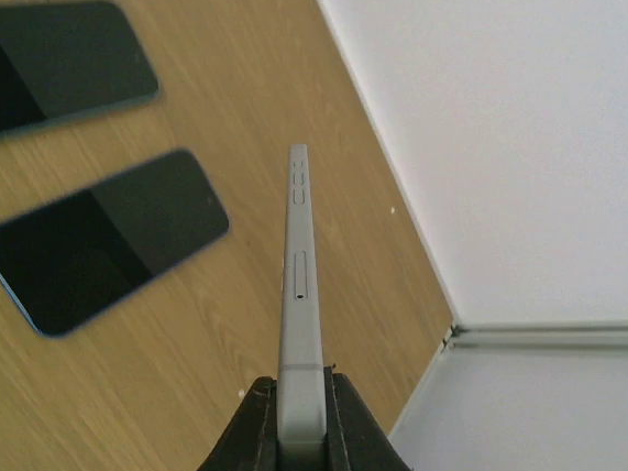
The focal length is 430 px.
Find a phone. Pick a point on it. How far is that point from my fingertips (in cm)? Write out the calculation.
Where the fingertips would meet: pixel (300, 399), depth ≈ 9.6 cm
Phone: pixel (73, 255), depth ≈ 25.0 cm
Forward = object depth - fingertip depth = 25.0 - 9.6 = 15.4 cm
Right of the fingertips ≈ -13.2 cm
Down from the fingertips ≈ -3.0 cm
Total distance = √(forward² + right² + down²) = √(15.4² + (-13.2)² + (-3.0)²) = 20.5 cm
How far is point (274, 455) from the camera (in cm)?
7.0
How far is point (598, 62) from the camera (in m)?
0.37
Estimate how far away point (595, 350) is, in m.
0.48
